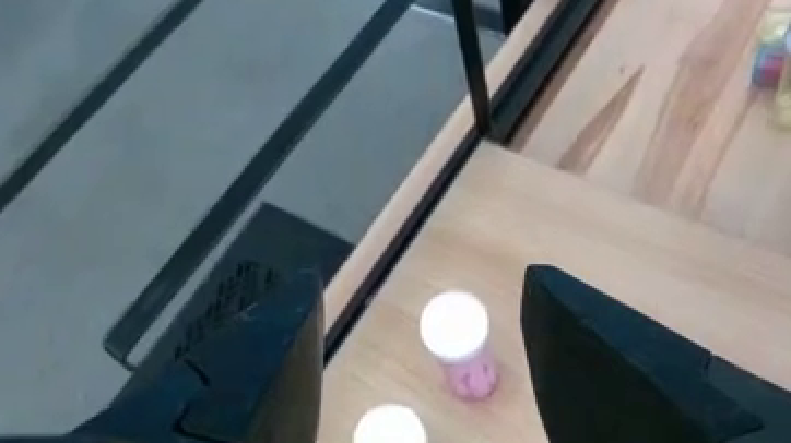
How big is the gap between the gripper tips and the white cap @ (390,433)? Answer in a sentence.
The distance separating the white cap @ (390,433) from the fingertips is 16.0 centimeters.
